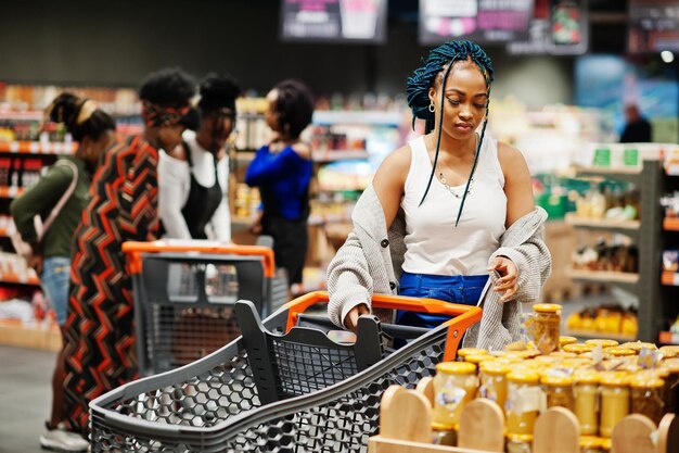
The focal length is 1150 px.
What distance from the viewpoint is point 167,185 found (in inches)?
216

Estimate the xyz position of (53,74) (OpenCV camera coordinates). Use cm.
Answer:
(-326, -173, 1315)

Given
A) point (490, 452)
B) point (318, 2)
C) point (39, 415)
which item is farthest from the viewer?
point (318, 2)

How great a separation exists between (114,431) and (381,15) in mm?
8439

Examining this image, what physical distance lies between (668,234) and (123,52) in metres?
7.75

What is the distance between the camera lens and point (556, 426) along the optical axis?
216 cm

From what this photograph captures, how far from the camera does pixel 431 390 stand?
7.77 feet

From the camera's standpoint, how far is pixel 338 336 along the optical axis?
7.89 meters

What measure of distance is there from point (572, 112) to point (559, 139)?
2.37 meters

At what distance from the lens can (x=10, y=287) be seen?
9211 millimetres

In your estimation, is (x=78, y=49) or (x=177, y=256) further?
(x=78, y=49)

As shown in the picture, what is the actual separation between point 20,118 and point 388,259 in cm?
700

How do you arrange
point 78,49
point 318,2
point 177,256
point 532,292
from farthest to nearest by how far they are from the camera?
point 78,49
point 318,2
point 177,256
point 532,292

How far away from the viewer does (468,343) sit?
3.09 meters

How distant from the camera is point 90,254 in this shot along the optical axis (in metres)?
5.13

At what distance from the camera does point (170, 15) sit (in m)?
13.7

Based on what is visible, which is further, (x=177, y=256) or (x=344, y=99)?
(x=344, y=99)

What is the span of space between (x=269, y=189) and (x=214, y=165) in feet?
3.22

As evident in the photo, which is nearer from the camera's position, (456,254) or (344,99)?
(456,254)

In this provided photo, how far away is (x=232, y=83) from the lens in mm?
5824

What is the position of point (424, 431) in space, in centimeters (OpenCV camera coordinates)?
(17, 40, 226)

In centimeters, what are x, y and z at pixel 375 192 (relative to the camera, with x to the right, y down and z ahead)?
(10, -9, 321)

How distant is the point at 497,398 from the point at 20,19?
11.7 meters
